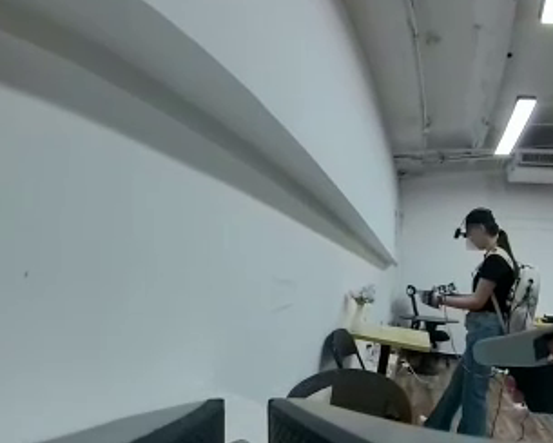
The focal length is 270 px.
<question>From this vantage point, how far off is point (249, 46), in millimetres?</question>
<answer>620</answer>
<question>So which is further, point (86, 33) or point (457, 151)?</question>
<answer>point (457, 151)</answer>
<question>Determine whether point (408, 385) or point (251, 220) is closer to the camera.</question>
<answer>point (251, 220)</answer>
<question>From the camera, how far is point (127, 93), in millimetres?</question>
<answer>505</answer>
